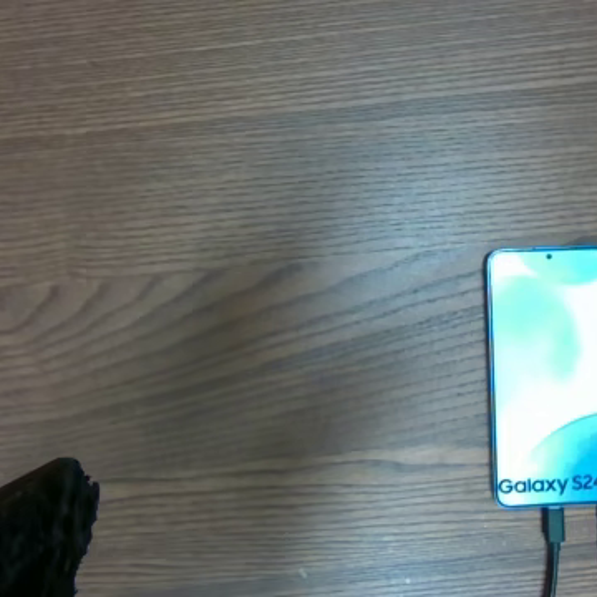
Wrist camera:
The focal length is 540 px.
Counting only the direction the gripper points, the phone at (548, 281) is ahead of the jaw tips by 8.9 inches.
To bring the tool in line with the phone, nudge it right.
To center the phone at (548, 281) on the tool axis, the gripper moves 4.6 inches right and 2.4 inches down.
